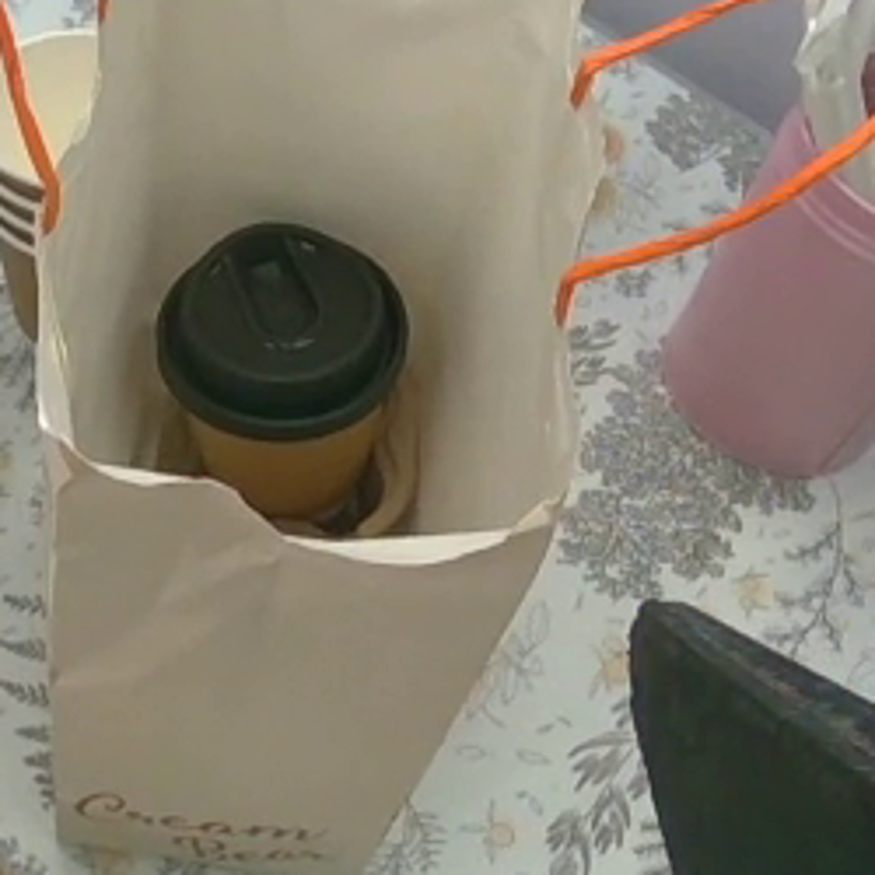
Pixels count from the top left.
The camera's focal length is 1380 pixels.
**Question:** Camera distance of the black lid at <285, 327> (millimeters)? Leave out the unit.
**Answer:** 472

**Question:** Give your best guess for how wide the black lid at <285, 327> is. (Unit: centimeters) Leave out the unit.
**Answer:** 8.5

